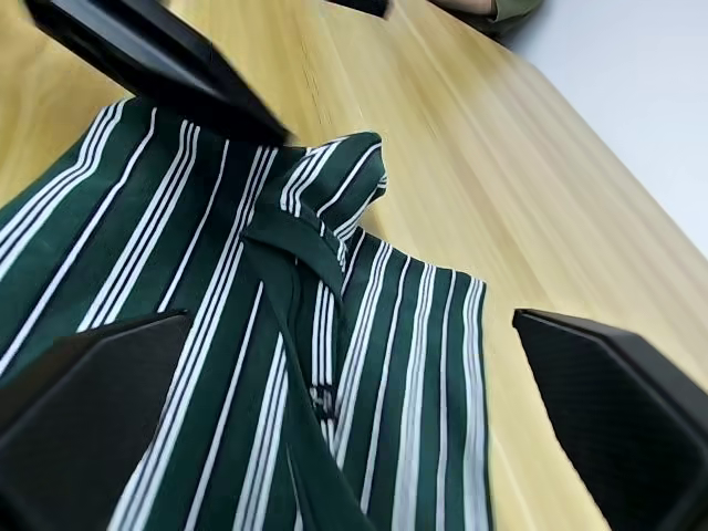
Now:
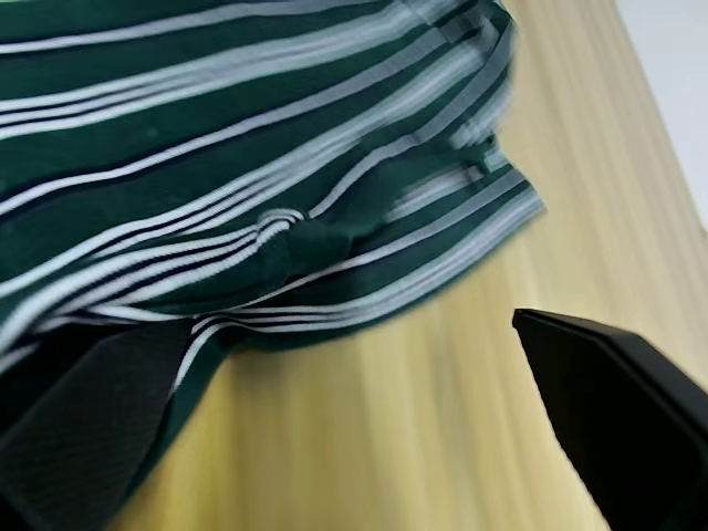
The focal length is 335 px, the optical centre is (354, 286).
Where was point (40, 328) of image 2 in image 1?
moved
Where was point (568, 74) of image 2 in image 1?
[494, 234]
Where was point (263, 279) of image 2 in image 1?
moved
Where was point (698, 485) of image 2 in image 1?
on the gripper
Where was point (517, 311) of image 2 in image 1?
on the gripper
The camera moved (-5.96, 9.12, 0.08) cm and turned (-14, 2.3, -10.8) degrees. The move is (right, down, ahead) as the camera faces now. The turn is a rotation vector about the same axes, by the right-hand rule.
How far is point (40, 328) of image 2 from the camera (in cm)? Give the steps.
In image 1: it moved, so can't triangulate
Depth ≈ 7.6 cm
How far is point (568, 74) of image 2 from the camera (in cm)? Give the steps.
In image 1: (494, 234)
Lens distortion: small
Without the rotation = (494, 234) rotated by (14, -2.3, 10.8) degrees = (502, 175)
Parallax in y = 175 − 74 = 101 px
Pixels from centre = 175 − 286 = -111 px
Depth = (focal length × move down − pixels from centre × move ahead) / parallax = (335 × 9.12 − (-111) × 0.08) / 101 = (3055.2 − (-8.88)) / 101 = 3064.08 / 101 = 30.3 cm
